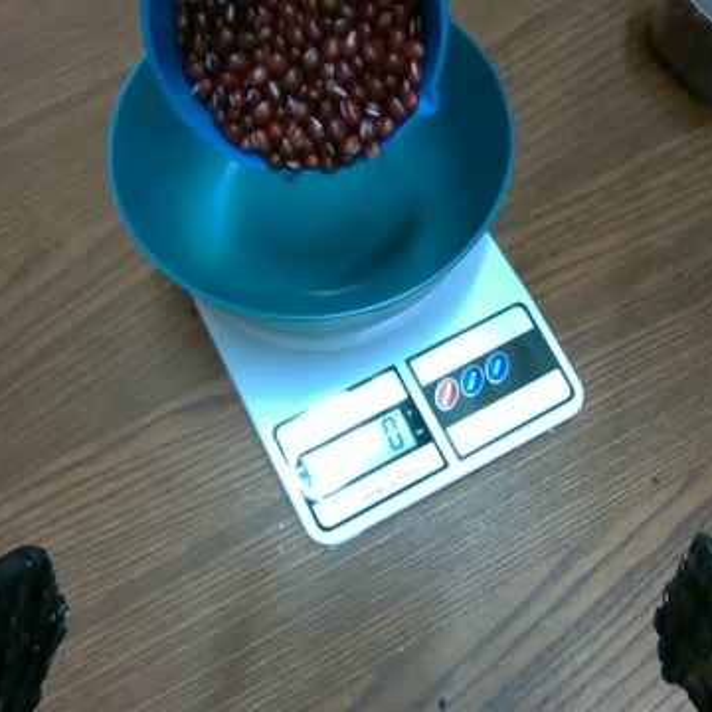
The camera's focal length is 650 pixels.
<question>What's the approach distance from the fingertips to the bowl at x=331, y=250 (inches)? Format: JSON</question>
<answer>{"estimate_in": 10.0}</answer>
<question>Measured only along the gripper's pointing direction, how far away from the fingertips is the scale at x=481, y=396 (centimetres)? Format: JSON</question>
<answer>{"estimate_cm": 20.7}</answer>
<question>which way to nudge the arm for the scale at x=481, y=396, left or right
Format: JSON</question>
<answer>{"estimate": "right"}</answer>
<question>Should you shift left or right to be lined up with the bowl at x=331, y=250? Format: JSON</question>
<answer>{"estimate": "left"}</answer>
